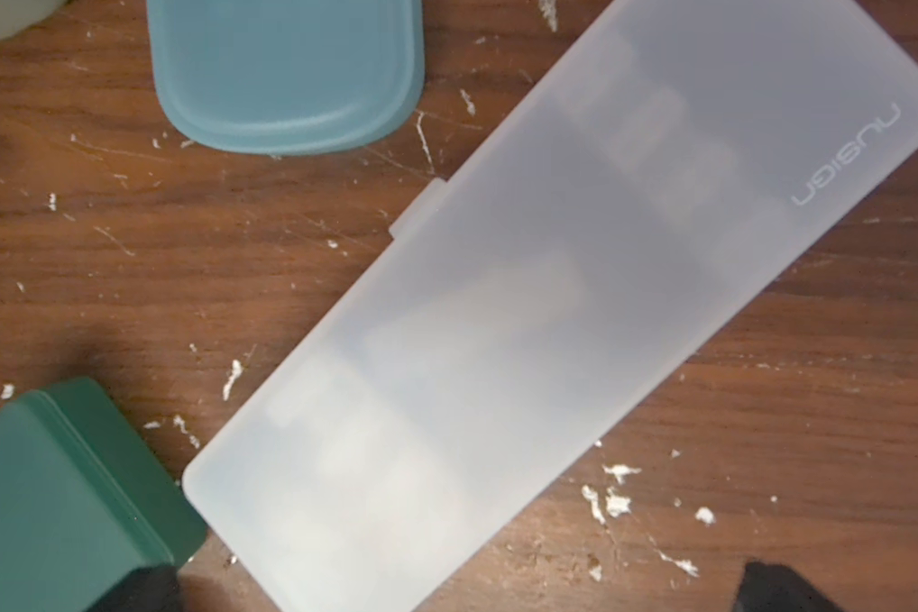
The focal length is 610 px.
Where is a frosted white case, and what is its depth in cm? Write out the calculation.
Location: (734, 104)
Edges: (445, 184), (650, 391)
Span in the image = sqrt((650 - 445)^2 + (391 - 184)^2) = 291 px
Physical span ≈ 6.8 cm
Depth = focal length * physical span / span in the image = 610 * 6.8 / 291 = 14.3 cm
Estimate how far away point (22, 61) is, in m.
0.198
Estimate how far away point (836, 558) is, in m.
0.165
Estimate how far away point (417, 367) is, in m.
0.157
